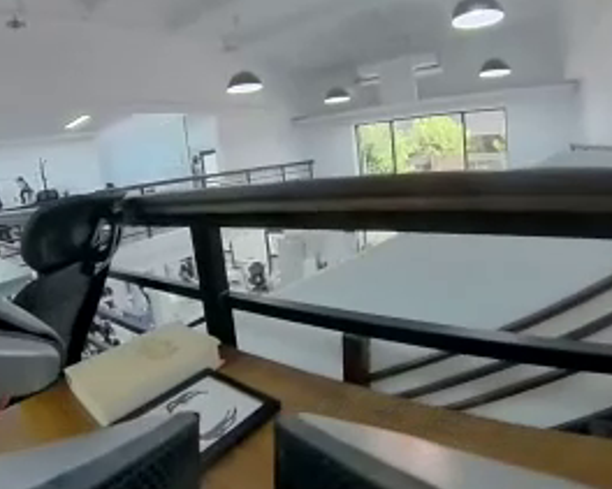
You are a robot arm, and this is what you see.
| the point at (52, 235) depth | 551 mm. |
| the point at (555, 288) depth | 1618 mm. |
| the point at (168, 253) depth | 5118 mm. |
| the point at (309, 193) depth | 532 mm. |
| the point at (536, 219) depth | 382 mm. |
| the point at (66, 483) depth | 55 mm. |
